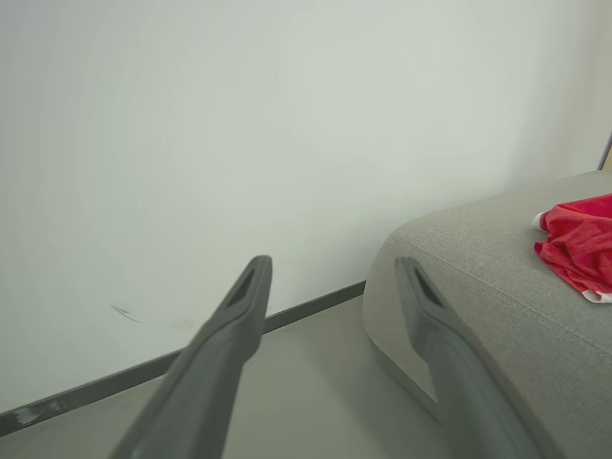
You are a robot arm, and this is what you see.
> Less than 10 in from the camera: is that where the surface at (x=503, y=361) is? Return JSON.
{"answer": false}
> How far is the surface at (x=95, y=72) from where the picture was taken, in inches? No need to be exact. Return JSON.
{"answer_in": 17}
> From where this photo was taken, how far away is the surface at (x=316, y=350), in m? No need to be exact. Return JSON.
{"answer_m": 0.73}
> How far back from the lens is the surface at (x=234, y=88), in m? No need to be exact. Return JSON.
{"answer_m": 0.53}
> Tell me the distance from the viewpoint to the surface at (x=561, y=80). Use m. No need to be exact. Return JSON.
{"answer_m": 0.98}
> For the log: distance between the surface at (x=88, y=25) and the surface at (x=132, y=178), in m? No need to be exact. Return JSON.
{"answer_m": 0.21}
